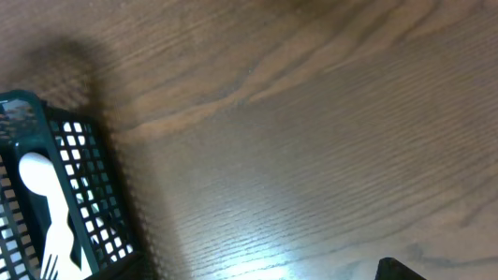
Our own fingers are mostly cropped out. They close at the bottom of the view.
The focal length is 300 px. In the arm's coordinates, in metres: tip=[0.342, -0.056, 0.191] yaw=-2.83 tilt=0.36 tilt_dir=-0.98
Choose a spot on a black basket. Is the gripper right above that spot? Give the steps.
Black basket: at (15, 126)
Spot straight below the gripper: (283, 185)
Offset right in the picture: about -0.247 m
Offset up in the picture: about 0.054 m
Picture right, in the arm's axes = (cos(yaw), sin(yaw)) = (cos(-2.83), sin(-2.83)) = (-0.952, -0.307)
Picture up, in the arm's axes = (-sin(yaw), cos(yaw)) = (0.307, -0.952)
Move = offset right * picture right + offset up * picture up = -0.247 * (-0.952, -0.307) + 0.054 * (0.307, -0.952) = (0.252, 0.024) m
New position = tip + move = (0.342, -0.056) + (0.252, 0.024) = (0.594, -0.032) m
Length of the move = sqrt(0.252^2 + 0.024^2) = 0.253 m
Lined up (within 0.02 m)? 0.253 >= 0.02, so no
